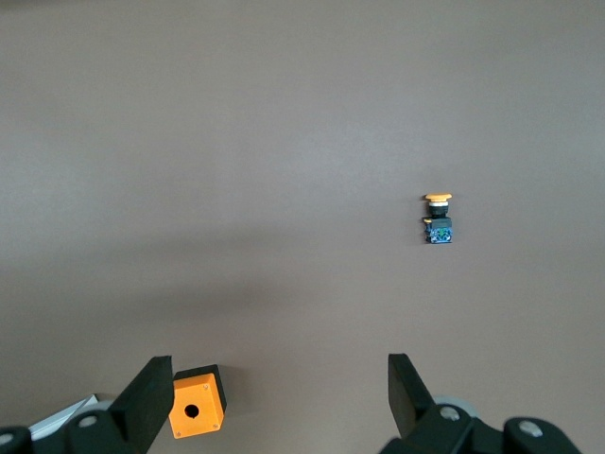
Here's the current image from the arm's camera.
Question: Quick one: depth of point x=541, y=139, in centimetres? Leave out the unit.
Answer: 58.2

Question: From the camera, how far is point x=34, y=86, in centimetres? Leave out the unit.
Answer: 55.5

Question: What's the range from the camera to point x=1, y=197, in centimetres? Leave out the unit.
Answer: 57.0

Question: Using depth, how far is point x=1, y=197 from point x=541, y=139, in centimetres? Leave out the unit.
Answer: 86.2

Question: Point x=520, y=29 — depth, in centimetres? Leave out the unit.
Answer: 56.4

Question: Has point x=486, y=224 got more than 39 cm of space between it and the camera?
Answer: Yes.

